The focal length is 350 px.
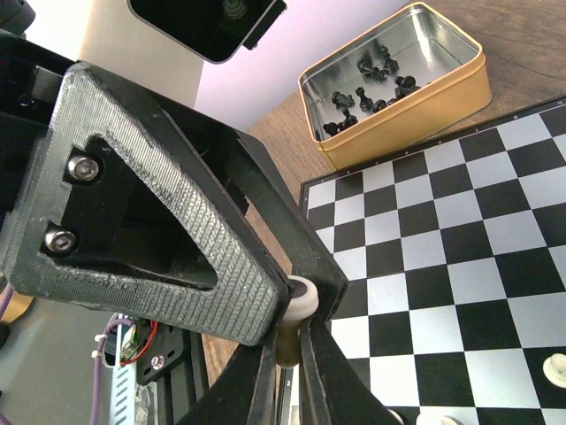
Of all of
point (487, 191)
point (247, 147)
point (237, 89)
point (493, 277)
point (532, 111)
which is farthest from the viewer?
point (237, 89)

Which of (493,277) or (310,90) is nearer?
(493,277)

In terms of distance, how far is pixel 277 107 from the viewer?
0.593m

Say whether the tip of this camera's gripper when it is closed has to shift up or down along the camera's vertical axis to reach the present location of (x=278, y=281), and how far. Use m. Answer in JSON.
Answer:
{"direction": "up", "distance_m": 0.020}

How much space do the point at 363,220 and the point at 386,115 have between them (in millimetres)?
109

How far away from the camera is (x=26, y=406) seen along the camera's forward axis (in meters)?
0.465

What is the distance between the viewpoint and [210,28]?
12.0cm

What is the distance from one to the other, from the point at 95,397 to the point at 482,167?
1.547 ft

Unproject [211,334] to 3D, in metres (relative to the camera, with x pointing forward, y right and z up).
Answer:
(0.077, -0.016, -0.027)

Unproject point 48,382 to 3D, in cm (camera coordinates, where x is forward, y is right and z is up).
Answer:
(47.6, -32.5, -23.6)

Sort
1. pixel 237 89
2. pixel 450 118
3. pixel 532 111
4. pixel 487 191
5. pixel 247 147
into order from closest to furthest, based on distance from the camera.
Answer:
pixel 247 147
pixel 487 191
pixel 532 111
pixel 450 118
pixel 237 89

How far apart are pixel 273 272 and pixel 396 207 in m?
0.262

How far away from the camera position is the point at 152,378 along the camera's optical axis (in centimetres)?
36.5

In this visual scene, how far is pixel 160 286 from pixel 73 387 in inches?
18.76

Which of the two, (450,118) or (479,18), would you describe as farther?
(479,18)

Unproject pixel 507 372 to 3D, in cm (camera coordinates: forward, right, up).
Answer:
(19.9, 13.2, -9.3)

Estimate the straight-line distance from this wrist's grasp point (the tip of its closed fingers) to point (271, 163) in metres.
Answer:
0.064

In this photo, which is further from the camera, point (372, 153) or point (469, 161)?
point (372, 153)

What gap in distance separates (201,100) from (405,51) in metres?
0.347

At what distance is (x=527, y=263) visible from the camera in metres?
0.227

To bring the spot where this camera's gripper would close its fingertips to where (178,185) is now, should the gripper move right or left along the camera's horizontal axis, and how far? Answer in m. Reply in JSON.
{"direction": "left", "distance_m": 0.025}

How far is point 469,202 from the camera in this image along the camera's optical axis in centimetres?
27.6

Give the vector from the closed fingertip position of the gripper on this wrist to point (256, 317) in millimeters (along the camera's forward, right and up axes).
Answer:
(-23, -7, 12)

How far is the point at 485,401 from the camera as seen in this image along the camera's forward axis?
0.197m

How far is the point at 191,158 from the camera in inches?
3.33

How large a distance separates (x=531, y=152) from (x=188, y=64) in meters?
0.274

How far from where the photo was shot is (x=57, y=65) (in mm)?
100
